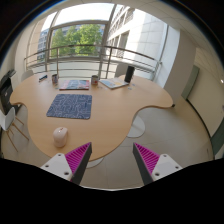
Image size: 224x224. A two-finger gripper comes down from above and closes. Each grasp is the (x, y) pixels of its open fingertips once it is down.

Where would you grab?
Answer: [[52, 136], [68, 137]]

